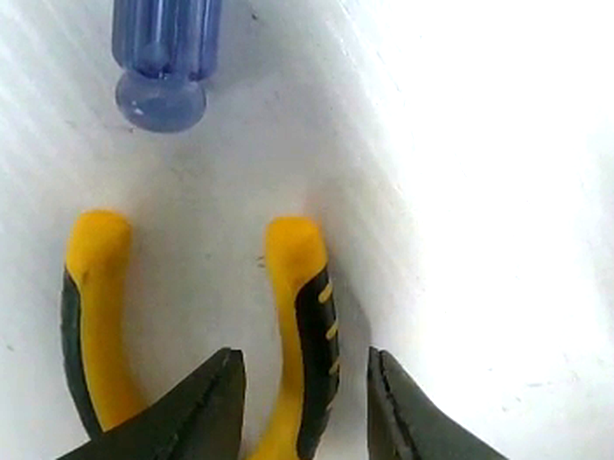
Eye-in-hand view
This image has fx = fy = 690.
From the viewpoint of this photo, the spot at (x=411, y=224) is 14.2 centimetres away.
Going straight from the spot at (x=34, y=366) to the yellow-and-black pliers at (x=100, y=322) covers 3.1 centimetres.
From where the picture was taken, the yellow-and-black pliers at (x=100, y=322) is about 14.1 centimetres away.
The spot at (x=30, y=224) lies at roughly 14.5 centimetres from the camera.
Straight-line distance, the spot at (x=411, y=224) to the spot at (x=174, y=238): 4.9 centimetres.
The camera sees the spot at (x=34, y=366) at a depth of 16.0 centimetres.
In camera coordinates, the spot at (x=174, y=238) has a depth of 14.4 centimetres.
